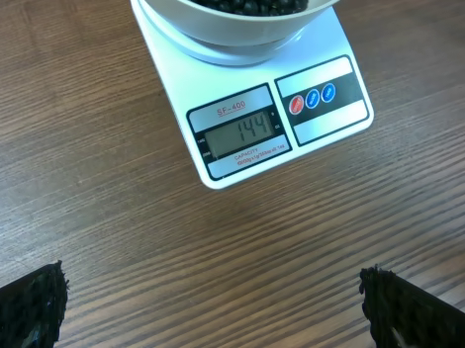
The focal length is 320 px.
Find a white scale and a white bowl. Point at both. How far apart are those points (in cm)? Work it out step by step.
White scale: at (264, 111), depth ~ 24.4 cm
White bowl: at (220, 28), depth ~ 17.4 cm
Gap in the image plane ~ 4.6 cm
Depth gap = 24.4 - 17.4 = 7.0 cm
Total distance = sqrt(gap in the image plane**2 + depth gap**2) = sqrt(4.6**2 + 7.0**2) = 8.4 cm
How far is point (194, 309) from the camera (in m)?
0.24
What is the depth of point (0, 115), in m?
0.24
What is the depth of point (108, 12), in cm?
25.6
